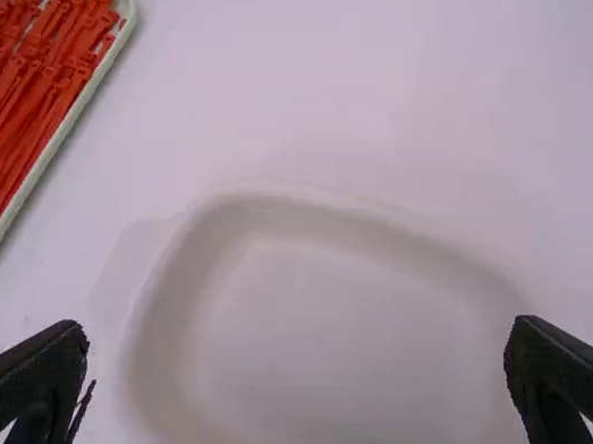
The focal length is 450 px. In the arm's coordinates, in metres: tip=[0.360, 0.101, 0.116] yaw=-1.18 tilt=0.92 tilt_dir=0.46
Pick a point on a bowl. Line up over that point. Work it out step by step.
Bowl: pixel (329, 323)
Spot straight below the gripper: (330, 377)
Offset right in the image ~ 0.000 m
Offset up in the image ~ 0.027 m
Image right, in the arm's axes = (cos(yaw), sin(yaw)) = (cos(-1.18), sin(-1.18)) = (0.381, -0.925)
Image up, in the arm's axes = (-sin(yaw), cos(yaw)) = (0.925, 0.381)
Move = offset right * image right + offset up * image up = 0.000 * (0.381, -0.925) + 0.027 * (0.925, 0.381) = (0.025, 0.010) m
New position = tip + move = (0.360, 0.101) + (0.025, 0.010) = (0.385, 0.111) m
Distance to move = sqrt(0.025**2 + 0.010**2) = 0.027 m
Lined up already (within 0.02 m)? 0.027 >= 0.02, so no
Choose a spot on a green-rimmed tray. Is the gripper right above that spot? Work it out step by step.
Green-rimmed tray: pixel (127, 15)
Spot straight below the gripper: (330, 377)
Offset right in the image ~ -0.149 m
Offset up in the image ~ 0.263 m
Image right, in the arm's axes = (cos(yaw), sin(yaw)) = (cos(-1.18), sin(-1.18)) = (0.381, -0.925)
Image up, in the arm's axes = (-sin(yaw), cos(yaw)) = (0.925, 0.381)
Move = offset right * image right + offset up * image up = -0.149 * (0.381, -0.925) + 0.263 * (0.925, 0.381) = (0.187, 0.238) m
New position = tip + move = (0.360, 0.101) + (0.187, 0.238) = (0.547, 0.339) m
Distance to move = sqrt(0.187**2 + 0.238**2) = 0.303 m
Lined up (within 0.02 m)? 0.303 >= 0.02, so no
